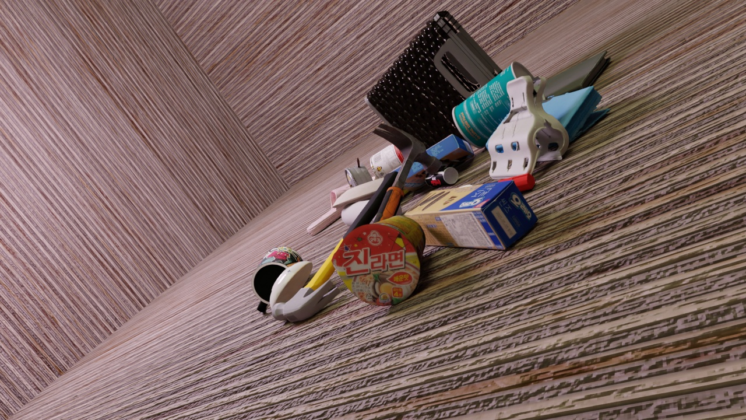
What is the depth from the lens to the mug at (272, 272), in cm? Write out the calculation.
Edges: (298, 253), (258, 311)
True size parallel to the image plane ≈ 13.2 cm
Size in the image = sqrt((298 - 258)^2 + (311 - 253)^2) = 70 px
Focal length ≈ 530 px
Distance = focal length * true size / size in the image = 530 * 13.2 / 70 = 99.9 cm
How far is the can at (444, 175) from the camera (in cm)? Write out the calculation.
Edges: (427, 184), (457, 171)
True size parallel to the image plane ≈ 6.0 cm
Size in the image = sqrt((457 - 427)^2 + (184 - 171)^2) = 33 px
Distance = focal length * true size / size in the image = 530 * 6.0 / 33 = 96.4 cm
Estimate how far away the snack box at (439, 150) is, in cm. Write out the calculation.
Edges: (404, 188), (471, 146)
True size parallel to the image plane ≈ 15.5 cm
Size in the image = sqrt((471 - 404)^2 + (188 - 146)^2) = 79 px
Distance = focal length * true size / size in the image = 530 * 15.5 / 79 = 104.0 cm
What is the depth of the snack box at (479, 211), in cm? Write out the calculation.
Edges: (405, 216), (527, 202)
True size parallel to the image plane ≈ 15.1 cm
Size in the image = sqrt((527 - 405)^2 + (216 - 202)^2) = 123 px
Distance = focal length * true size / size in the image = 530 * 15.1 / 123 = 65.1 cm
